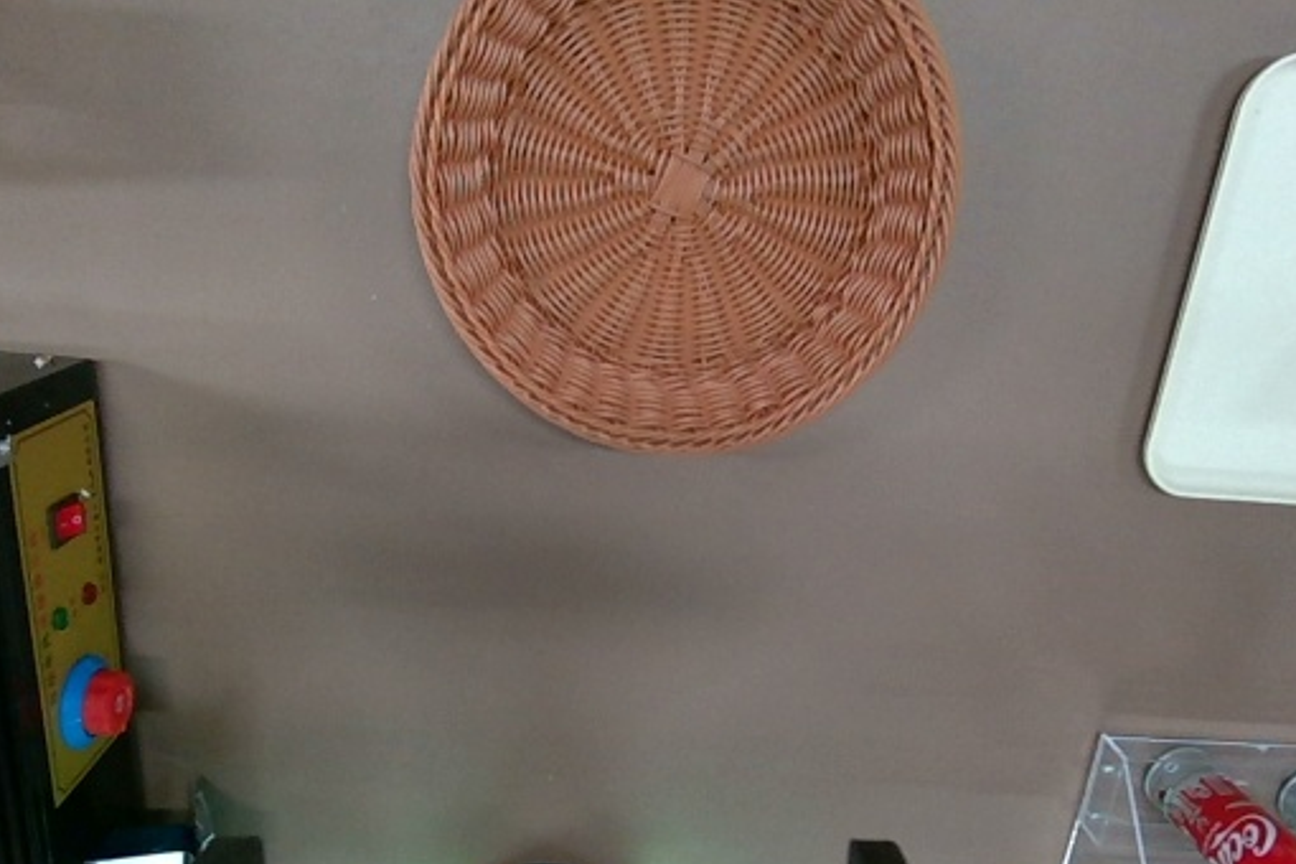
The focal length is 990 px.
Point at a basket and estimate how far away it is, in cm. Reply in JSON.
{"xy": [684, 158], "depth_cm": 56.2}
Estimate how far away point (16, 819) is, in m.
0.57
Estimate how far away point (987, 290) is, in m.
0.61
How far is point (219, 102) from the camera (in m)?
0.56
